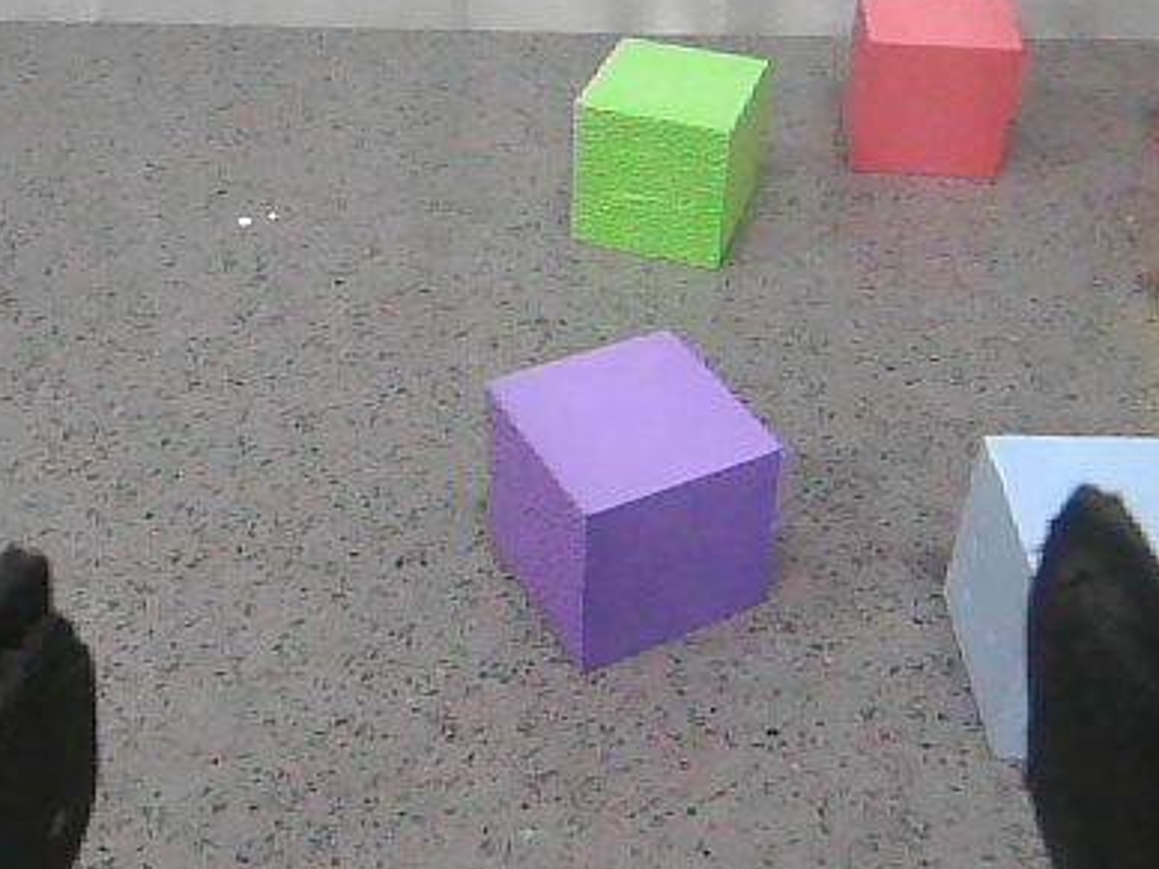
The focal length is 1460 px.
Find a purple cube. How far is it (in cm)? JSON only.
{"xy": [634, 473], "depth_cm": 37.7}
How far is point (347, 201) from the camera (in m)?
0.597
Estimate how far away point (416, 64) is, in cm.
70.1
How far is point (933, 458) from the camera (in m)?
0.476
